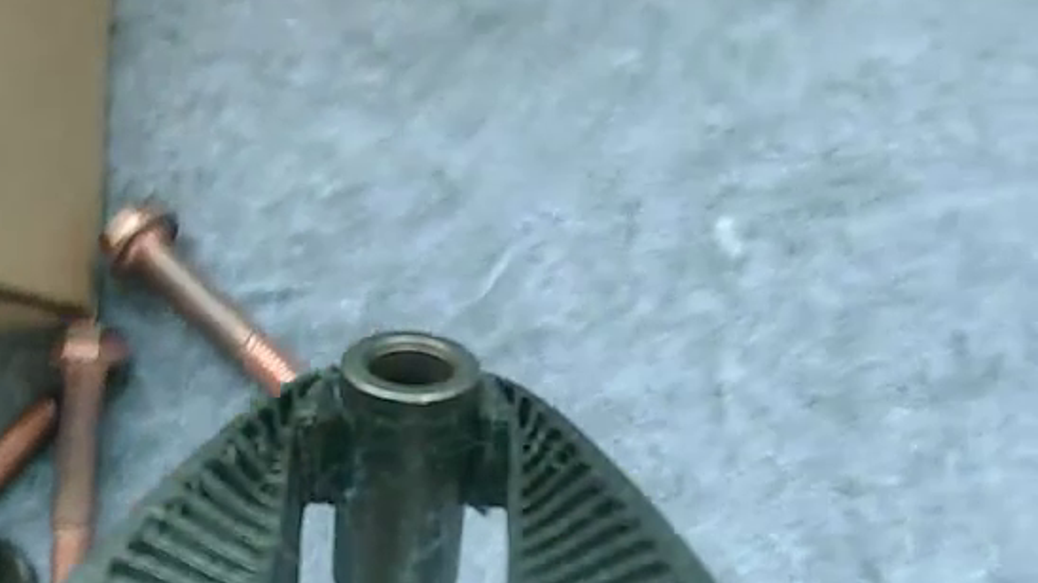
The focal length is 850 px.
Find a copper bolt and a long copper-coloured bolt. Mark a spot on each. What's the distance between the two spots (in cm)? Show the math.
Copper bolt: at (93, 353), depth ≈ 19.9 cm
Long copper-coloured bolt: at (139, 235), depth ≈ 20.4 cm
Gap across the image ≈ 2.9 cm
Depth gap = 20.4 - 19.9 = 0.5 cm
Total distance = √(gap across the image² + depth gap²) = √(2.9² + 0.5²) = 2.9 cm
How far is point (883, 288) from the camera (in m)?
0.186
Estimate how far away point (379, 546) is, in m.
0.116
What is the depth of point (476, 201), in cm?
20.5
